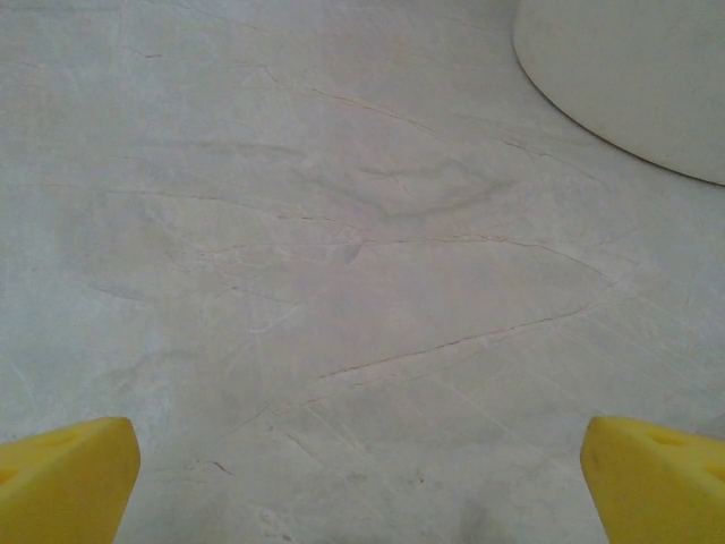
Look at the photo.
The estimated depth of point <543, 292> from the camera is 170 mm.
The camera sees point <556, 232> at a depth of 187 mm.
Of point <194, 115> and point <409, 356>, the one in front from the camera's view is point <409, 356>.
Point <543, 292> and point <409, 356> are 60 mm apart.
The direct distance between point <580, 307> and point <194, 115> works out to 198 mm.
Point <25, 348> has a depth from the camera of 148 mm.
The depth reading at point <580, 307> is 167 mm.
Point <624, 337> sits 160 mm from the camera.
